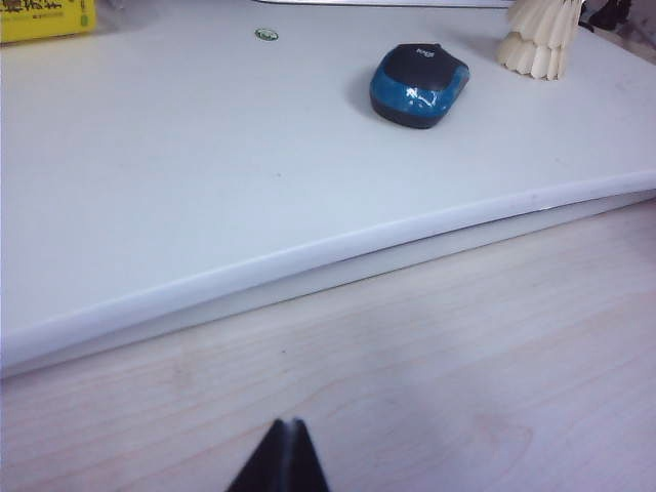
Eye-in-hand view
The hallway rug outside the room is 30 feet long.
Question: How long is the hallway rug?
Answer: 30 feet

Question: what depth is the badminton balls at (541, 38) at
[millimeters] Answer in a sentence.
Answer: The depth is 378 mm.

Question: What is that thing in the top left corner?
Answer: It is a bright yellow item with dark printing on it, only partly in view.

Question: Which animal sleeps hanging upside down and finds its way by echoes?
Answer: A bat

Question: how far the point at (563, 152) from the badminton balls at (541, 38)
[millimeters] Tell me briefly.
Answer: Looks like 124 mm.

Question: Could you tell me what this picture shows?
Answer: It shows a white tabletop with a few small items near its far side, above a pale wood-grain surface, with a dark pointed shape at the bottom edge.

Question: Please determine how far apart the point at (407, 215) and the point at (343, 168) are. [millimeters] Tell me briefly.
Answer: Just about 47 mm.

